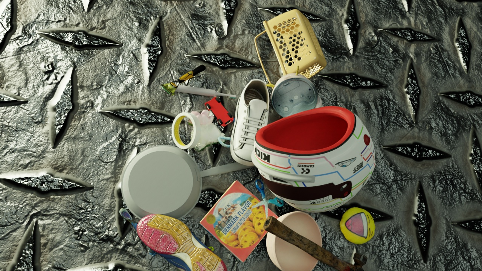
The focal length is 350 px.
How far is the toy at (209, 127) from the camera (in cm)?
91.4
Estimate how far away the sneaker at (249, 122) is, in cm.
89.3
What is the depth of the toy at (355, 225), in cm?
91.3
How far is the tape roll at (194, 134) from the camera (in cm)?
88.4
